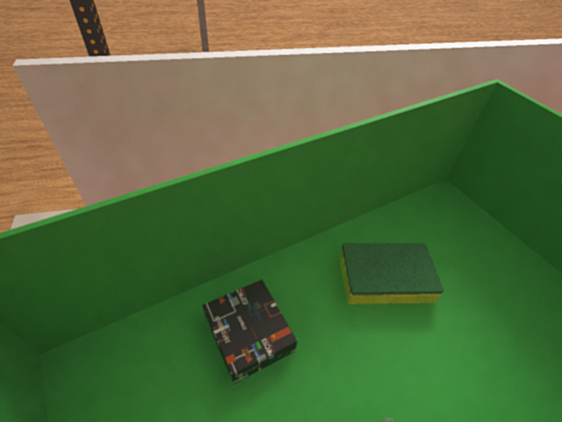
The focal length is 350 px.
whats closer to the camera the box at (248, 330) or the sponge at (389, 273)
the box
Tell me if pixel (308, 365) is farther away than pixel (409, 194). Write 1 for yes and 0 for no.
0
what depth is pixel (291, 296) at
(in cm) A rough figure will do. Write numbers in words.
forty-two centimetres
please estimate depth for pixel (345, 398)
(in cm) A rough figure will do. Write numbers in words.
thirty-five centimetres
Is pixel (69, 323) at less than 22 centimetres from the camera? Write 1 for yes and 0 for no.
0
How far off is pixel (288, 294) from whoever took this picture (cm)? A rough figure will do. Write numbers in words.
forty-two centimetres
Please report the distance between the lens and pixel (529, 131). (in cm) A rough figure will do. Write numbers in words.
forty-four centimetres
